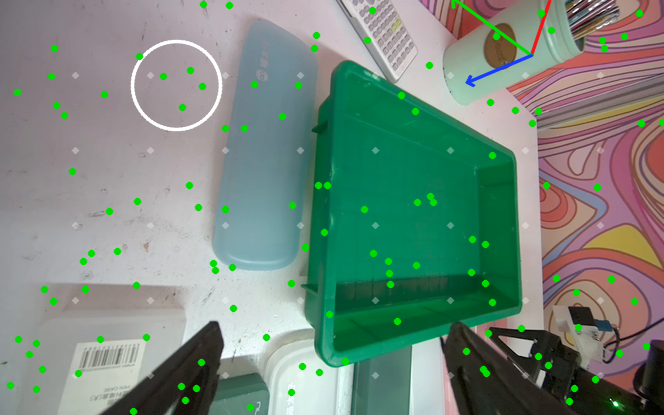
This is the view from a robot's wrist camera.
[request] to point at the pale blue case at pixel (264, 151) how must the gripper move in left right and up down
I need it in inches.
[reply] Left by 2.4 inches, up by 1.3 inches
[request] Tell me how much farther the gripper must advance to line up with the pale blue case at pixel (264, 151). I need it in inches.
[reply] 5.6 inches
